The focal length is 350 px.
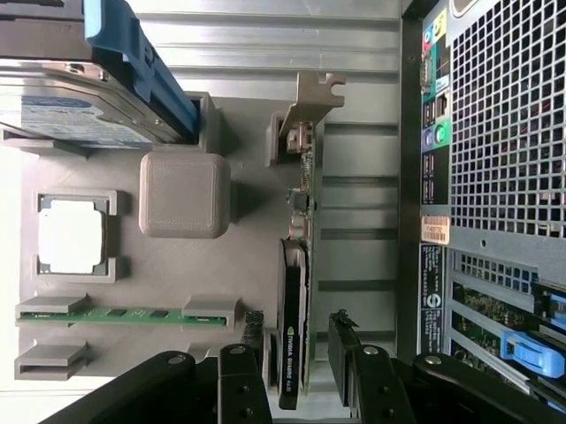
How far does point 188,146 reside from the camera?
0.214 metres

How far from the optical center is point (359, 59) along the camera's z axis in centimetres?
26.3

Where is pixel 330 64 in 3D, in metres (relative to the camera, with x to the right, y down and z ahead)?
(0.036, -0.114, 0.262)

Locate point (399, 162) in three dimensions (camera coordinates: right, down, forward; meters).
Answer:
(0.084, -0.038, 0.250)

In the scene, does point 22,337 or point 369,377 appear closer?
point 369,377

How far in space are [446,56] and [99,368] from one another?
321 millimetres

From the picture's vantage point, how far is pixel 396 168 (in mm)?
265

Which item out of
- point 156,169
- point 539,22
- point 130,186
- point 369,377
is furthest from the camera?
point 130,186

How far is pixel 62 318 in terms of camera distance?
22.8cm

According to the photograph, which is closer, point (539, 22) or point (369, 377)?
point (369, 377)

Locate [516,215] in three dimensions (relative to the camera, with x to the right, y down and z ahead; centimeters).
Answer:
(10.4, 0.0, 15.3)

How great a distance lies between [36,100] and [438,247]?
0.815 feet

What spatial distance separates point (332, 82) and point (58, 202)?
20.5 cm

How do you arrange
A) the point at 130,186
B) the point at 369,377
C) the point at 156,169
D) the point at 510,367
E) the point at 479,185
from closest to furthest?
the point at 369,377
the point at 156,169
the point at 510,367
the point at 479,185
the point at 130,186

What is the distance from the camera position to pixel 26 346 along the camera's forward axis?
25.3 centimetres

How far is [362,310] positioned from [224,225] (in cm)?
17.9

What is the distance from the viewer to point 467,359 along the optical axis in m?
0.225

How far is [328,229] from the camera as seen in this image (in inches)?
10.44

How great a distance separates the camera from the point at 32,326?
25.2cm

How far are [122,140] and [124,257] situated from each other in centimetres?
8.7

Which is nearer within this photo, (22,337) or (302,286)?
(302,286)

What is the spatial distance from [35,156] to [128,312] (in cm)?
13.1

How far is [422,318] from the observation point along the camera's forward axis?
0.253 metres
